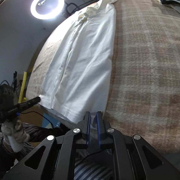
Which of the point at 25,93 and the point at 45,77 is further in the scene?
the point at 25,93

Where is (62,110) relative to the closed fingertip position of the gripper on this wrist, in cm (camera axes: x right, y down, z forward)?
(-5.8, -0.1, 2.4)

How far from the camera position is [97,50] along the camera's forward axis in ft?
0.47

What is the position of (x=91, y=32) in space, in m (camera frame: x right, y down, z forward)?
(0.001, -0.145, 0.178)

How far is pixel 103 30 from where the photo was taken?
0.15 meters

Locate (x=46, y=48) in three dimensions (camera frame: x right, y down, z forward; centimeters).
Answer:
(-26.0, -25.0, 41.9)

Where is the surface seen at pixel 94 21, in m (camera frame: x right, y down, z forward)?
(0.011, -0.200, 0.188)

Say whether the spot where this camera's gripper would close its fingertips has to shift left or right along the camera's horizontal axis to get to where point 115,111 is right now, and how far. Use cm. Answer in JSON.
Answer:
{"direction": "right", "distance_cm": 2.7}

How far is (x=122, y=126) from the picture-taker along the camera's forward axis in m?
0.10

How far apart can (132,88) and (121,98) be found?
1.9 cm

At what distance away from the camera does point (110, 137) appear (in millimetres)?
69

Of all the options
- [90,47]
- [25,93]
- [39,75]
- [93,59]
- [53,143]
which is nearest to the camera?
[53,143]

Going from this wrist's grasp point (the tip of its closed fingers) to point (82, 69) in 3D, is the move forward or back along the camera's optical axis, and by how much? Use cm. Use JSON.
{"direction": "forward", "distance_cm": 2.8}

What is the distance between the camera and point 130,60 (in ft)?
0.36

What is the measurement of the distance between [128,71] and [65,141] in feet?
0.37

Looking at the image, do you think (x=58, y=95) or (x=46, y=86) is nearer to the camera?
(x=58, y=95)

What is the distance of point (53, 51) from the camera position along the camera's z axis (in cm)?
30.2

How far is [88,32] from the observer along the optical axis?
0.18 meters

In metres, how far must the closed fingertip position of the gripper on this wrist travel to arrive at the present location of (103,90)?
0.04

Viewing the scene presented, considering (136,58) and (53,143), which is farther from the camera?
(136,58)

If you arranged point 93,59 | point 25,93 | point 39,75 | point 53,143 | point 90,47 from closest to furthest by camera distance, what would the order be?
point 53,143 → point 93,59 → point 90,47 → point 39,75 → point 25,93

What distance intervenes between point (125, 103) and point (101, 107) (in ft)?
0.11

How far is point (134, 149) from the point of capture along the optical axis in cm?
5.1

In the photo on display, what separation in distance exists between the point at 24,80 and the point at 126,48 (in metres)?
0.86

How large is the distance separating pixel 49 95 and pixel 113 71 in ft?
0.57

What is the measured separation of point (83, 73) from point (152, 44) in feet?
0.43

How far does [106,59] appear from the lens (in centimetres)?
12.2
